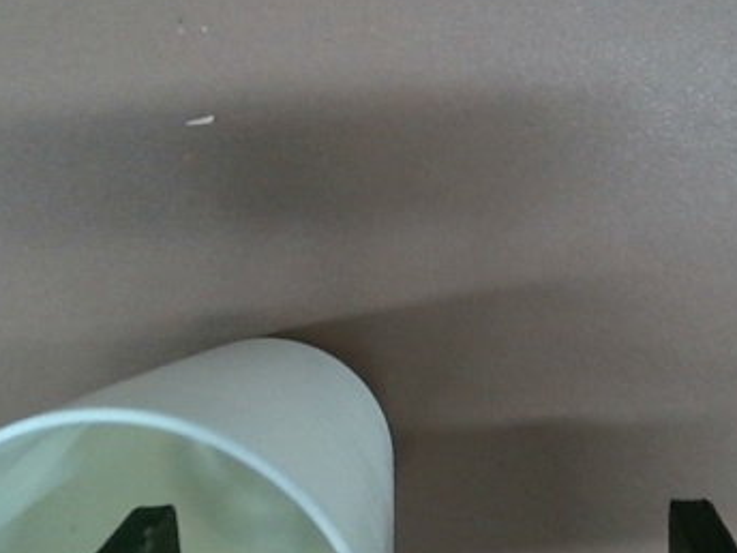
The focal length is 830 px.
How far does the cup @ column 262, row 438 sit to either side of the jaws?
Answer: 2.1 centimeters left
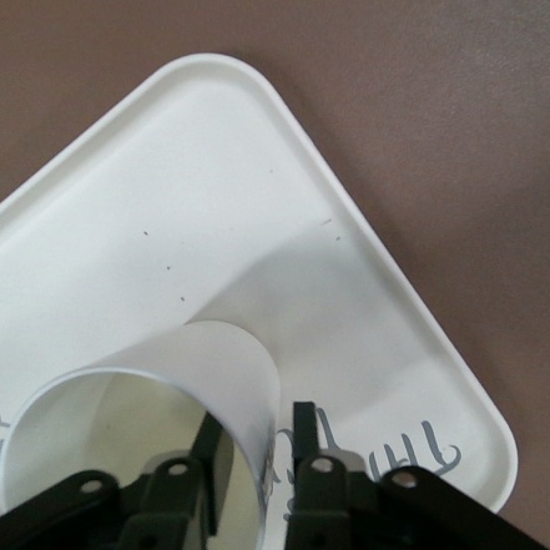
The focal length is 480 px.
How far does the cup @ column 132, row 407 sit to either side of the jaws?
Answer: 5.2 centimeters left
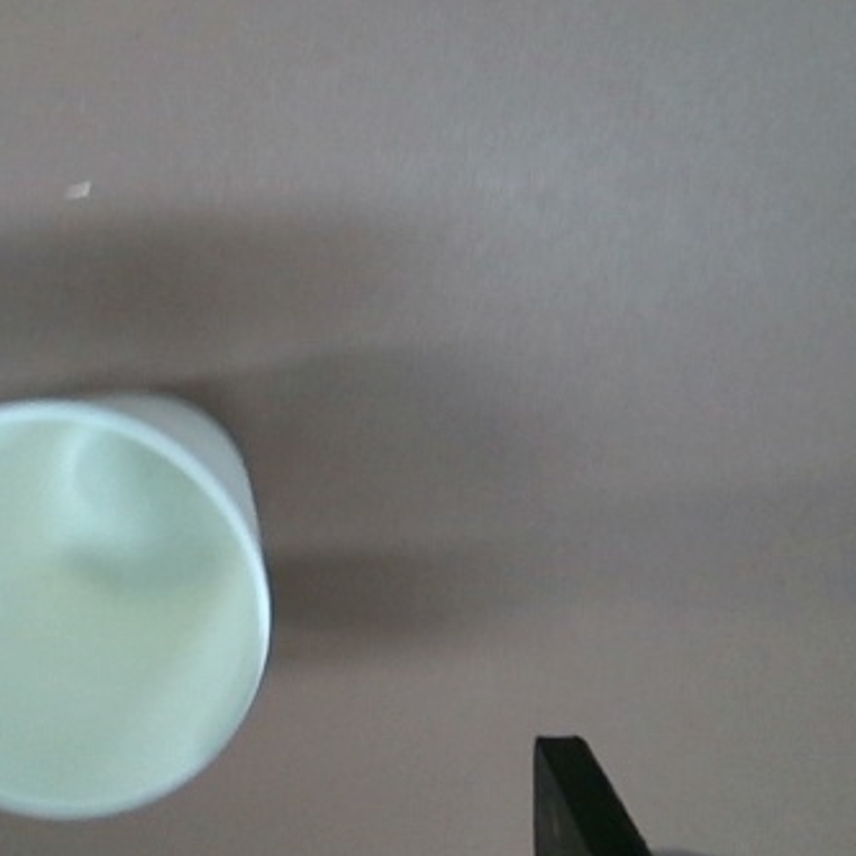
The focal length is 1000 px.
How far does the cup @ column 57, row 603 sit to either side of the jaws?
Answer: 4.7 centimeters left
